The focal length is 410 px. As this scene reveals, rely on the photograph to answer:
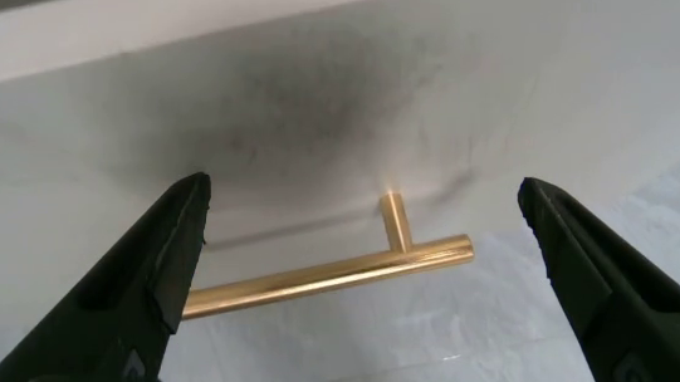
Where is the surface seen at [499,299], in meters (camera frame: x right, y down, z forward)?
(0.230, 0.158, 0.592)

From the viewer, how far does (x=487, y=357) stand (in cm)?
56.3

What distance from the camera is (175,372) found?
629mm

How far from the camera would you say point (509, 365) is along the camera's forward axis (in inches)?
21.87

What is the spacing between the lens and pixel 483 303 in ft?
1.95

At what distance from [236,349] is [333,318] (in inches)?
6.28

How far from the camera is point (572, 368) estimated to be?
0.54 m

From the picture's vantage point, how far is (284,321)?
24.96 inches

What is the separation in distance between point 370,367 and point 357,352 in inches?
1.07

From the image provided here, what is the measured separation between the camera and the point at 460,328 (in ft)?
1.91

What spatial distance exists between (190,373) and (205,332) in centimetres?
6.4

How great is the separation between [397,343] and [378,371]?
47mm

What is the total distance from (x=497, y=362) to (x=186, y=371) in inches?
18.23

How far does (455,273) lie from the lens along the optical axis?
611mm

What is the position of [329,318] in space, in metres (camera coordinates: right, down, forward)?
(-0.016, 0.195, 0.622)

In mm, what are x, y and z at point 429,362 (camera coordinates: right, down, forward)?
(127, 245, 580)

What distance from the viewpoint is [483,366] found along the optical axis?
1.846 ft
